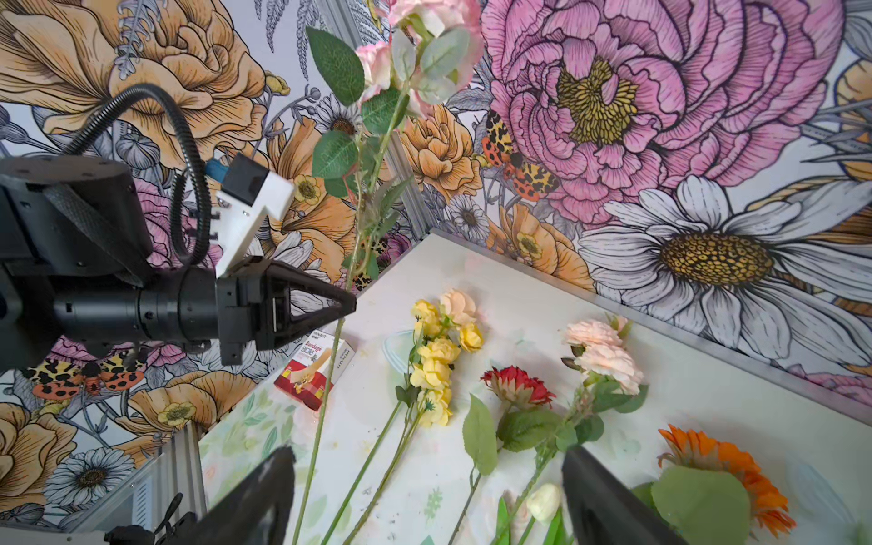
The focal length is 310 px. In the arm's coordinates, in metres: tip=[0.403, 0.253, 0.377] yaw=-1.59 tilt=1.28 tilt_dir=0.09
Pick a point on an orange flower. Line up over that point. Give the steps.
Orange flower: pixel (716, 462)
Where the gripper would land: below the picture
Error right in the picture: about 0.191 m
Error up in the picture: about 0.072 m
Picture right, in the arm's axes = (cos(yaw), sin(yaw)) = (cos(-1.59), sin(-1.59)) = (-0.019, -1.000)
Picture up, in the arm's axes = (-sin(yaw), cos(yaw)) = (1.000, -0.019)
Move = error right * picture right + error up * picture up = 0.191 * (-0.019, -1.000) + 0.072 * (1.000, -0.019) = (0.068, -0.192) m
New position = tip + move = (0.403, 0.253) + (0.068, -0.192) = (0.471, 0.061) m
Length of the move = sqrt(0.068^2 + (-0.192)^2) = 0.204 m
Lined up before moving (within 0.02 m)? 0.204 >= 0.02, so no
